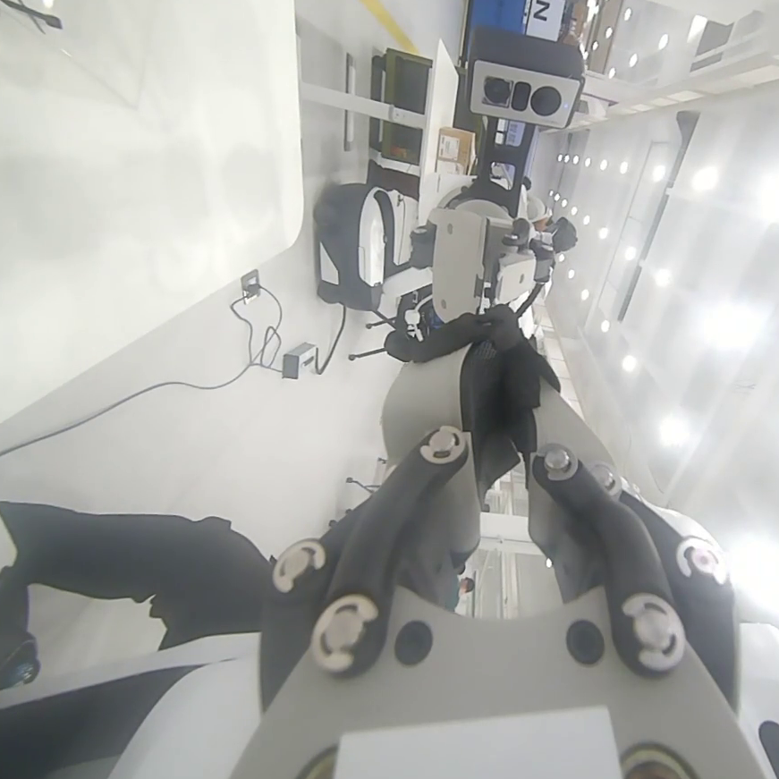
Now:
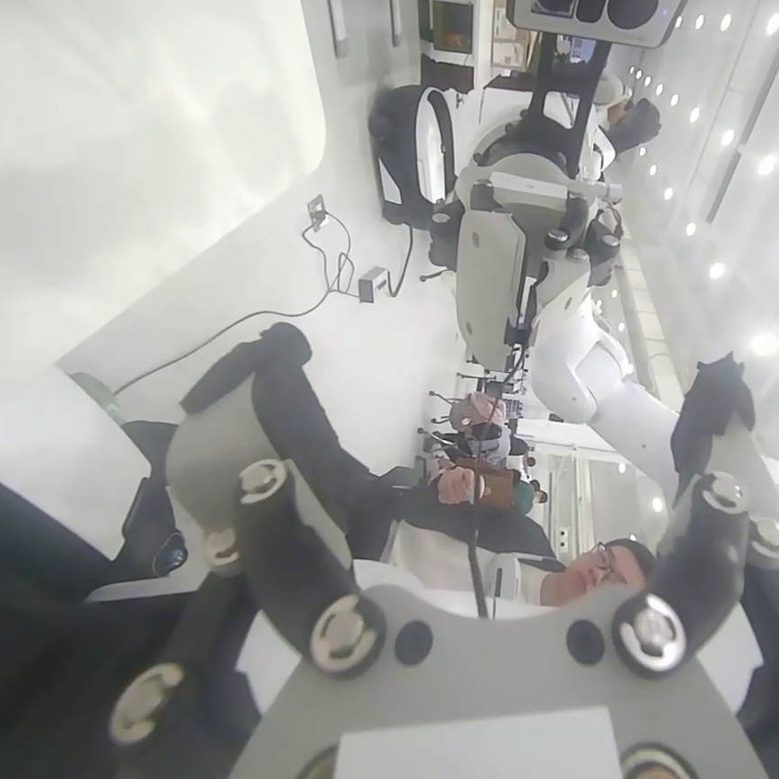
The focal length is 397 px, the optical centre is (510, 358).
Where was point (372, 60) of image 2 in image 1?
[323, 159]
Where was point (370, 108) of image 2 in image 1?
[317, 198]
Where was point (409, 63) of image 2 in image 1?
[357, 165]
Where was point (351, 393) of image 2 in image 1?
[259, 477]
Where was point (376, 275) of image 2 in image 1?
[303, 350]
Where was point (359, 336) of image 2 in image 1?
[276, 414]
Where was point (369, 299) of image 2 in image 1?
[293, 375]
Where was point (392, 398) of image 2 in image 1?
[304, 484]
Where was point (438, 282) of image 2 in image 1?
[368, 362]
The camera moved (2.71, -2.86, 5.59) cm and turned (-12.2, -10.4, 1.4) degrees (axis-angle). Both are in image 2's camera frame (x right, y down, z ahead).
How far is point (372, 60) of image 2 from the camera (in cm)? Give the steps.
Same point in image 1: (323, 159)
Lens distortion: small
Corrected for the turn = (323, 159) rotated by (12.2, 10.4, -1.4) degrees = (380, 63)
Disparity in x = 380 - 372 = 8 px, too small to triangulate
Estimated depth ≈ 188.6 cm
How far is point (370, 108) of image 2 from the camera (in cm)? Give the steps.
Same point in image 1: (317, 198)
Lens distortion: small
Corrected for the turn = (317, 198) rotated by (12.2, 10.4, -1.4) degrees = (379, 110)
Disparity in x = 379 - 370 = 9 px, too small to triangulate
Estimated depth ≈ 195.4 cm
